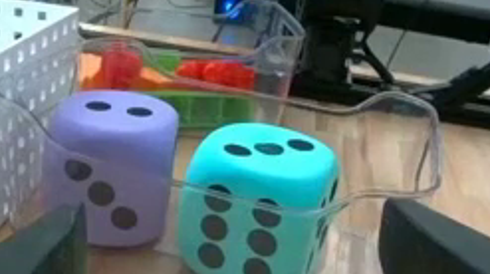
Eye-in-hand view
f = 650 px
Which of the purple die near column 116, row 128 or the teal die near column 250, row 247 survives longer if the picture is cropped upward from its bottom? the purple die
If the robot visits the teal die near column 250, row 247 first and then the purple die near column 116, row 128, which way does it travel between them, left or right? left
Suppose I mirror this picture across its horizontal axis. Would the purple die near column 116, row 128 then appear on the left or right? left
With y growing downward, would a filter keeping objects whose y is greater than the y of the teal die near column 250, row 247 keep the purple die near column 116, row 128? no
